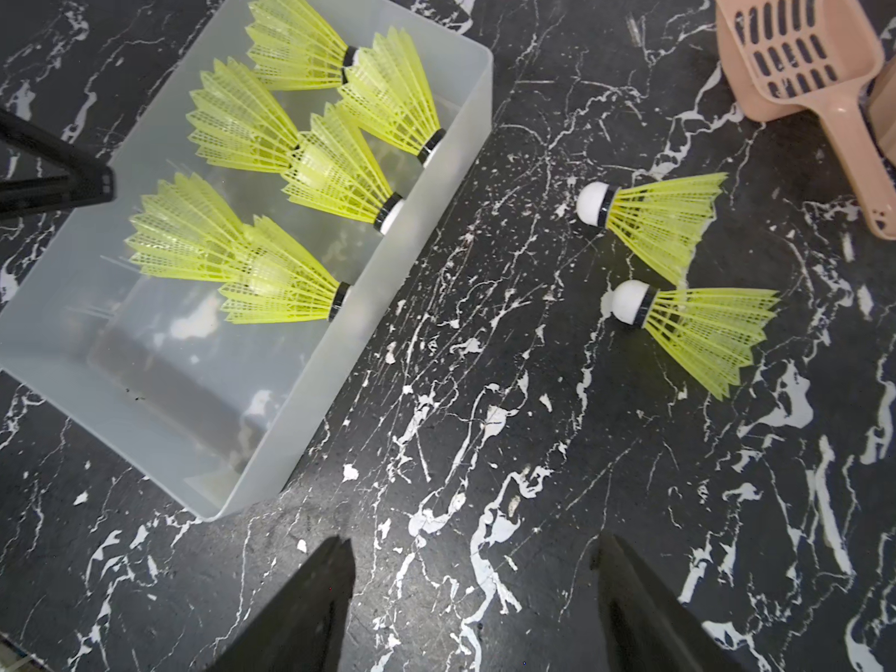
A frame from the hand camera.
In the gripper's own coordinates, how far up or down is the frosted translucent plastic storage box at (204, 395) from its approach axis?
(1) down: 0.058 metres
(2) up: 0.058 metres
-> (1)
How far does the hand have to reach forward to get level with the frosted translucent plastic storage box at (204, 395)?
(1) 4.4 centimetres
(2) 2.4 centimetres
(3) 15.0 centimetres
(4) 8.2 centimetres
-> (3)
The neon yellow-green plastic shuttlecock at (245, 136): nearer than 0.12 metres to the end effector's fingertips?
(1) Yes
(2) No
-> (2)
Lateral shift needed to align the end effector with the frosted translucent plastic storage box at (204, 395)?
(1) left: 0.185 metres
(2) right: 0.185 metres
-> (1)
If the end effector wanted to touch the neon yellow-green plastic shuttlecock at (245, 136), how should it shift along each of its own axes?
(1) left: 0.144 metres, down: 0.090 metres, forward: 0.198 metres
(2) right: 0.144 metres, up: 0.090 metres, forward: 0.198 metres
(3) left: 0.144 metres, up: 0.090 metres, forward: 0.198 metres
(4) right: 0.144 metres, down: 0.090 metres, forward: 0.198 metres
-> (3)
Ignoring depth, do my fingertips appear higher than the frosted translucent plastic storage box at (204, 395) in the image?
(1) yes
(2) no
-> (2)
